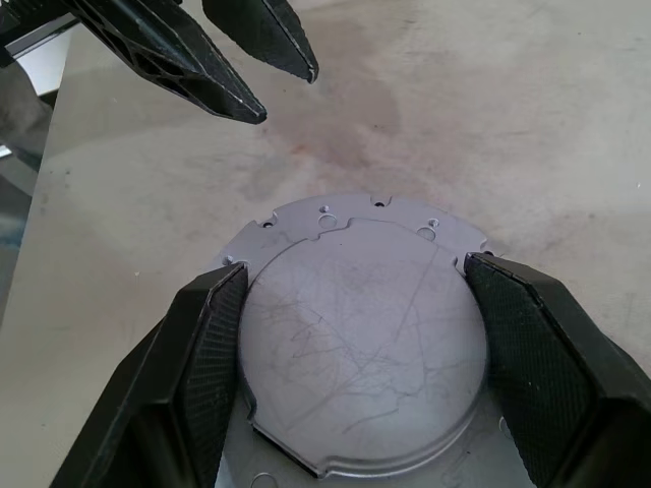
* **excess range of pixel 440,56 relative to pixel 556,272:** 5.9 cm
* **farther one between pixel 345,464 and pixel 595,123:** pixel 595,123
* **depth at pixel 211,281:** 8.2 cm
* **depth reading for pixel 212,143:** 17.1 cm
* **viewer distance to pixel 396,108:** 16.7 cm
